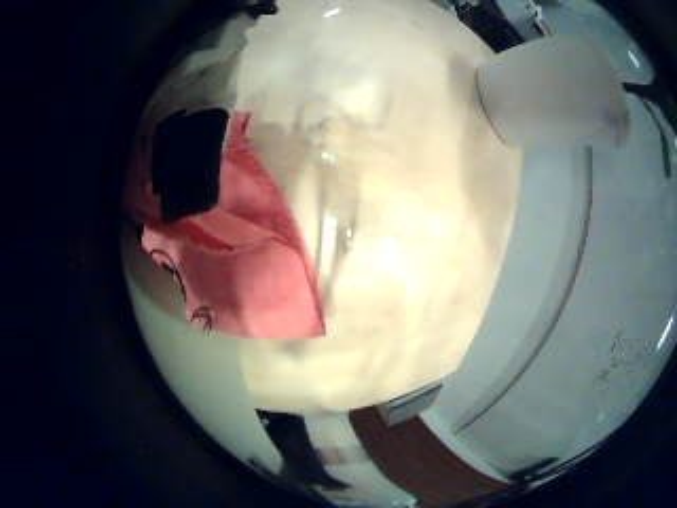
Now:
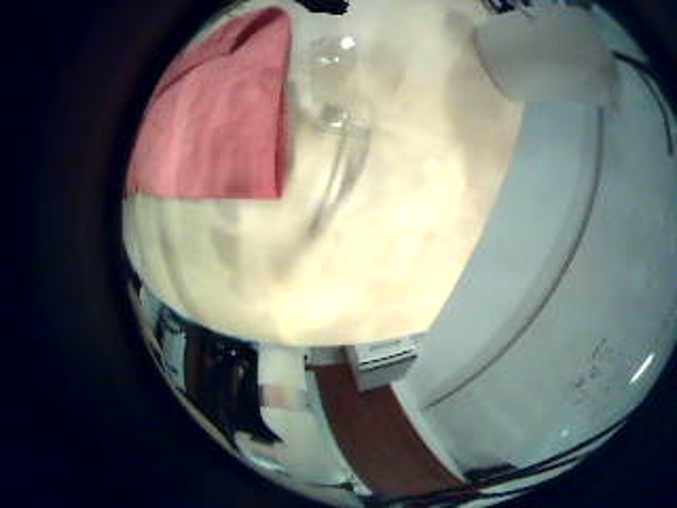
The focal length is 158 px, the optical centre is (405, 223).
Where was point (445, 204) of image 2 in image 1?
[466, 270]
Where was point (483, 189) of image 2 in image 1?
[495, 242]
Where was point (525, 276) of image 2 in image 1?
[537, 292]
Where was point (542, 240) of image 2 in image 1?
[547, 255]
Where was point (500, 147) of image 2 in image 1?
[506, 198]
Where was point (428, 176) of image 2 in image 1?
[451, 254]
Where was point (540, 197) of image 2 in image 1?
[538, 215]
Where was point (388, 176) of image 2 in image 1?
[417, 268]
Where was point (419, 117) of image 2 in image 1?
[439, 203]
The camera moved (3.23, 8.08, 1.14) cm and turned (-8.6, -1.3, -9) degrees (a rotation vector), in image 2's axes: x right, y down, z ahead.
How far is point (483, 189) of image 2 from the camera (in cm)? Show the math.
Same point in image 1: (495, 242)
Lens distortion: too large to triangulate
Estimated depth ≈ 25.7 cm
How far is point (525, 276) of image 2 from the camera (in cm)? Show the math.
Same point in image 1: (537, 292)
Lens distortion: too large to triangulate
Estimated depth ≈ 54.5 cm
